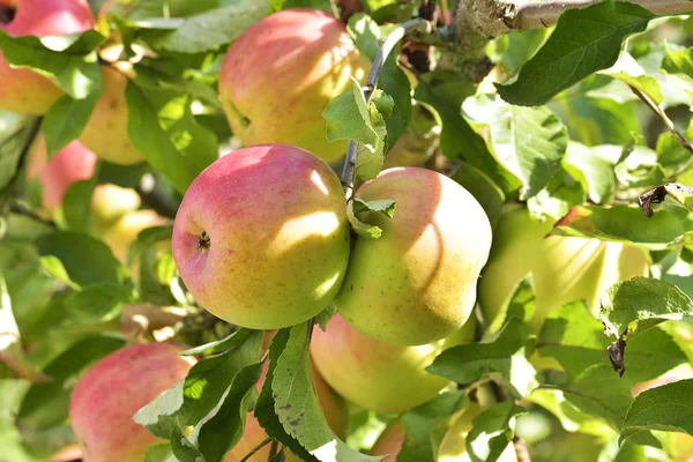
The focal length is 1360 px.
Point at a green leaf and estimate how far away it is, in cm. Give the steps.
Pixel: (201, 386)
Endpoints: (149, 430), (261, 335)
Apparent size = sqrt((261 - 149)^2 + (430 - 335)^2) = 147 px
Actual size: about 6.6 cm
Depth = focal length * actual size / apparent size = 1360 * 6.6 / 147 = 61.1 cm
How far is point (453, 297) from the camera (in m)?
0.570
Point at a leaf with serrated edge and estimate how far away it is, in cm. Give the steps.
Pixel: (641, 306)
Endpoints: (600, 313), (688, 298)
Apparent size = sqrt((688 - 600)^2 + (313 - 298)^2) = 89 px
Actual size: about 3.6 cm
Depth = focal length * actual size / apparent size = 1360 * 3.6 / 89 = 55.0 cm
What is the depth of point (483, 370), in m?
0.624
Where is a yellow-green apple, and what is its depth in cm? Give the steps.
Pixel: (262, 237)
Endpoints: (239, 325), (288, 144)
Apparent size = sqrt((288 - 239)^2 + (325 - 144)^2) = 188 px
Actual size: about 7.6 cm
Depth = focal length * actual size / apparent size = 1360 * 7.6 / 188 = 55.0 cm
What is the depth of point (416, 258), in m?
0.555
